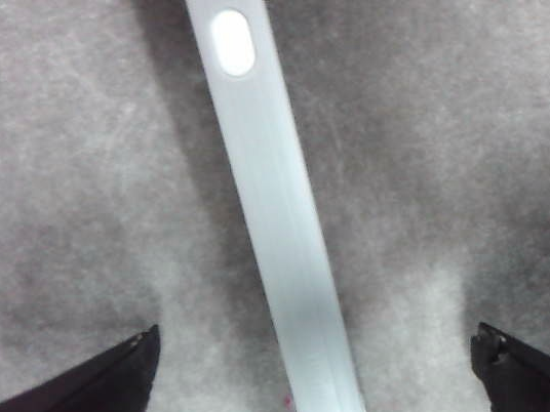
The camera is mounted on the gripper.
finger alignment to the grey handle at (x=281, y=235) (cm; count right and down as positive)	(-1, -3)
